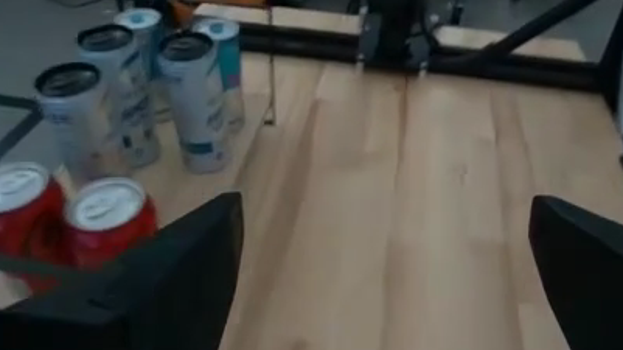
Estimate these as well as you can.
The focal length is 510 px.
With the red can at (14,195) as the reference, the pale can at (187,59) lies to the right in the picture.
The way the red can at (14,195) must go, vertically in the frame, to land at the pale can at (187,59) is up.
